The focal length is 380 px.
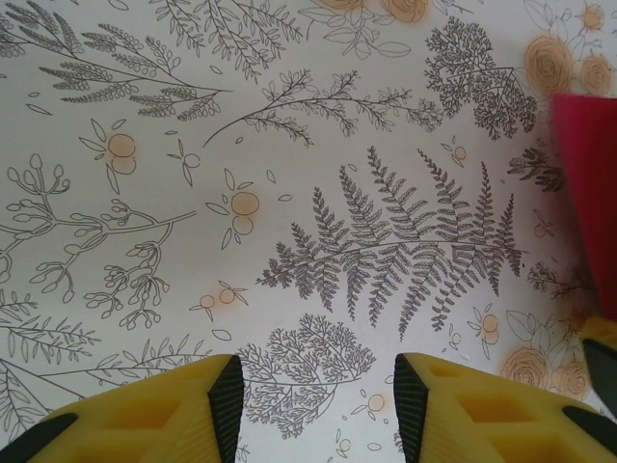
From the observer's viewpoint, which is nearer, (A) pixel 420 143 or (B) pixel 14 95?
(B) pixel 14 95

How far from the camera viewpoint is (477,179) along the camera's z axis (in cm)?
21.7

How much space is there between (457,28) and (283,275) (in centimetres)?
17.3

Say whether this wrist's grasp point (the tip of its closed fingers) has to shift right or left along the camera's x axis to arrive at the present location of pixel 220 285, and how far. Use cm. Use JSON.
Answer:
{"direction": "left", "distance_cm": 4.4}

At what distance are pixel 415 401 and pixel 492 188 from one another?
0.177m

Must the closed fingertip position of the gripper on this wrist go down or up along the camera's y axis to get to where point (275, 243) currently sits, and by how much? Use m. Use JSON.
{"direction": "up", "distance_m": 0.029}

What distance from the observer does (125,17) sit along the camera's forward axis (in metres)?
0.162

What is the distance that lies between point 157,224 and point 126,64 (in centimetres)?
7.1

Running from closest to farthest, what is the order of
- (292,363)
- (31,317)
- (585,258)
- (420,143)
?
1. (31,317)
2. (292,363)
3. (420,143)
4. (585,258)

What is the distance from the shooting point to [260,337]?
177mm

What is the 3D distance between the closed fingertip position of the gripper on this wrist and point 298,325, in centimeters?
9.0

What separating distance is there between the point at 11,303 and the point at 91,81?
9.6 cm

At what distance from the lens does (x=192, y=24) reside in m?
0.171

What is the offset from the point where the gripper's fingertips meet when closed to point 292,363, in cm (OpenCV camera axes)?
(-1.1, 2.9, 8.7)

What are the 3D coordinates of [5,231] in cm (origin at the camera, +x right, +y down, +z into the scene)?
(-12.1, 0.0, 14.7)

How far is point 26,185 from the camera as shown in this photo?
15.0 cm

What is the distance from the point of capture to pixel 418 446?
76mm

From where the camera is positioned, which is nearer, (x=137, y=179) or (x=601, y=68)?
(x=137, y=179)

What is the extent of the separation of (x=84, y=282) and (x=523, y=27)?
0.281 metres

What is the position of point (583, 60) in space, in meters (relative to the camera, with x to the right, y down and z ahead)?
(0.180, -0.113, 0.246)

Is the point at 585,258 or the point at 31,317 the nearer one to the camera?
the point at 31,317

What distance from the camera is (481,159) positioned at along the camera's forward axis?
0.218m

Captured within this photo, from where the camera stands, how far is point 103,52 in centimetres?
15.9

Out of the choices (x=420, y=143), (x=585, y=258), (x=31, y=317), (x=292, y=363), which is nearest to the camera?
(x=31, y=317)

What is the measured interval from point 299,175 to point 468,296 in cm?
11.8

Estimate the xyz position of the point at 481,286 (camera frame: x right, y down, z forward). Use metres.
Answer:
(0.098, 0.032, 0.216)

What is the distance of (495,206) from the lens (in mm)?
220
